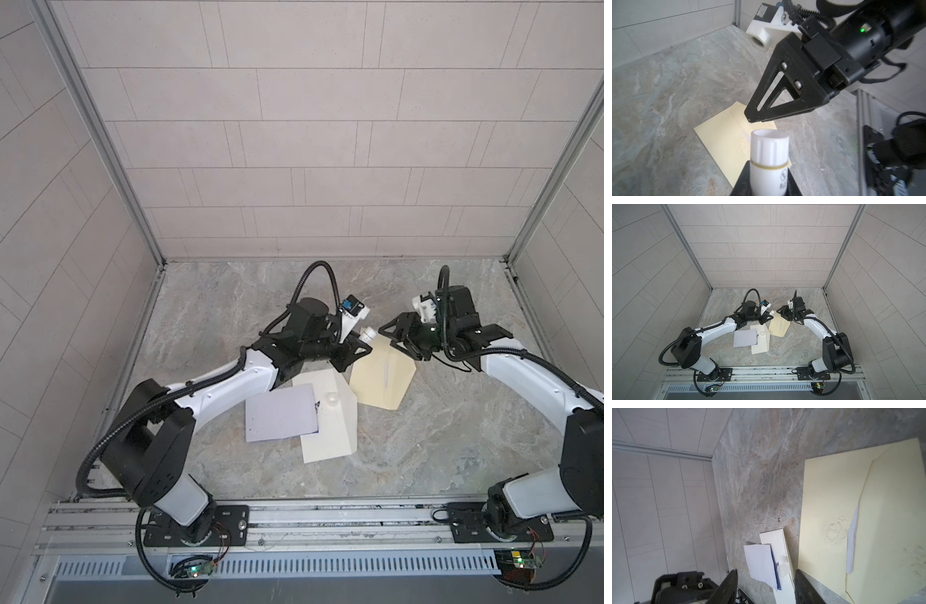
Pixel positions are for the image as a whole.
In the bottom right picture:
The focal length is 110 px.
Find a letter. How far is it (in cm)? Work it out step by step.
Position in the image: (852, 543)
Edges: (848, 573), (854, 513)
Size in pixels = sqrt((854 - 848)^2 + (573 - 513)^2) = 60 px
Physical size ≈ 9.2 cm
Distance = focal length * physical size / size in pixels = 110 * 9.2 / 60 = 16.9 cm
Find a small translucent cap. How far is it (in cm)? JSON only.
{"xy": [783, 570], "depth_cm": 28.0}
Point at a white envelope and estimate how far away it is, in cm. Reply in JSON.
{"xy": [773, 538], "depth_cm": 31.3}
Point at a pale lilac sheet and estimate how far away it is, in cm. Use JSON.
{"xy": [759, 561], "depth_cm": 38.2}
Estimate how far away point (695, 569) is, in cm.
67.2
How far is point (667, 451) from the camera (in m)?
0.602
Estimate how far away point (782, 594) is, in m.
0.318
